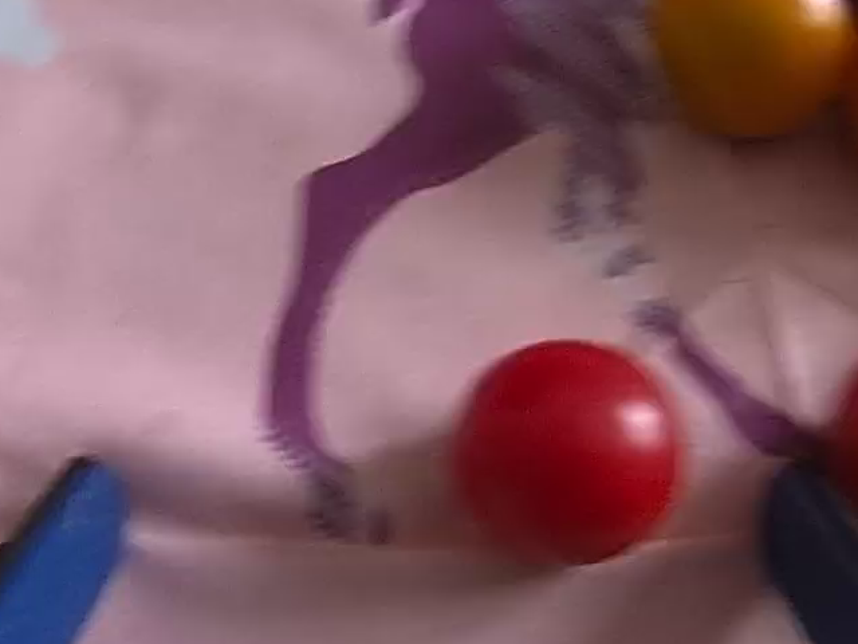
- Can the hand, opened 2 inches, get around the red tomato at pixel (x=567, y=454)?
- Yes.
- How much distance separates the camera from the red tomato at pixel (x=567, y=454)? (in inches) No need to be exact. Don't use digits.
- Four inches.
